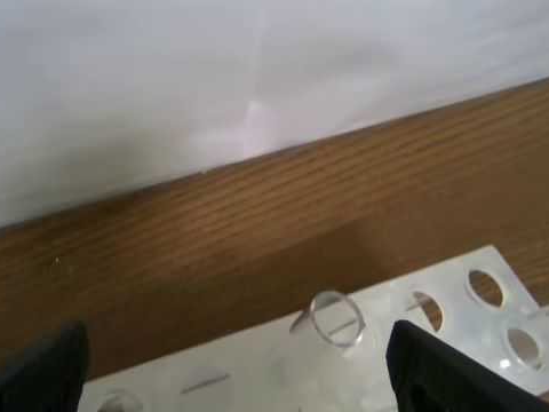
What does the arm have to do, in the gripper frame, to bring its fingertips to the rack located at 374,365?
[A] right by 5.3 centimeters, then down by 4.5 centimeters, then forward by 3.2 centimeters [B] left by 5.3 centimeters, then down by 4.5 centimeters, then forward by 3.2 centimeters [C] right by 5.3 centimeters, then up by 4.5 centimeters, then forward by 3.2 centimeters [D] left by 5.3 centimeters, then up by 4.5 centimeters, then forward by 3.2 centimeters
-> A
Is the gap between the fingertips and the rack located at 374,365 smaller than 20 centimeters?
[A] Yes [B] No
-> A
